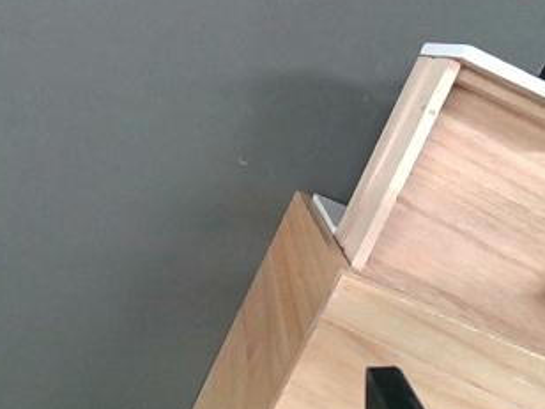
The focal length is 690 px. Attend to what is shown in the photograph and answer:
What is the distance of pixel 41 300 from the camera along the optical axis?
0.646 m

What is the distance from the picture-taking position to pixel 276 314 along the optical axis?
0.538 meters

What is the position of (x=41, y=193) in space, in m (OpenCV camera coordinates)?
(-0.213, -0.010, 0.618)

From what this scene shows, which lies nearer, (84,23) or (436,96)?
(436,96)

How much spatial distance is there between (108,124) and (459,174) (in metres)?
0.302

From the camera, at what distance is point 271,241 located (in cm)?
65.3

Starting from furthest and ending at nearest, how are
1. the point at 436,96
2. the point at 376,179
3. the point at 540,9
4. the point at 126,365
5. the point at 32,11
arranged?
the point at 126,365 → the point at 540,9 → the point at 32,11 → the point at 376,179 → the point at 436,96

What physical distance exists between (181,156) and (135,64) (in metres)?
0.093

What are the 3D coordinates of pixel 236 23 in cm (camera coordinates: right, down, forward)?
(-3.2, -15.9, 59.4)

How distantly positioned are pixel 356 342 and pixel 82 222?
300mm

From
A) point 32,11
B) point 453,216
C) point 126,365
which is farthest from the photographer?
point 126,365

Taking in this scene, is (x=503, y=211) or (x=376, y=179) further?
(x=503, y=211)

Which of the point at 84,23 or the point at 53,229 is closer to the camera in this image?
the point at 84,23

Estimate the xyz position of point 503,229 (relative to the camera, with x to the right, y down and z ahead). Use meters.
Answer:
(0.172, 0.017, 0.533)

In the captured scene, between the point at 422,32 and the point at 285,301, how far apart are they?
271 mm

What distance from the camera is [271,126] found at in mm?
623

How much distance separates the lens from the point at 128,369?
67.5 cm

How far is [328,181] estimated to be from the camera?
64.3 cm

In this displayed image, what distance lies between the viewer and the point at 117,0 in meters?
0.577

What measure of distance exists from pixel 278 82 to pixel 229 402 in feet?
0.911

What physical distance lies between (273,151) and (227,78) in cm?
7.9

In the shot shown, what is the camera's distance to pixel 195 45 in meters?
0.595

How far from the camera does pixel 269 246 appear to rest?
654 millimetres
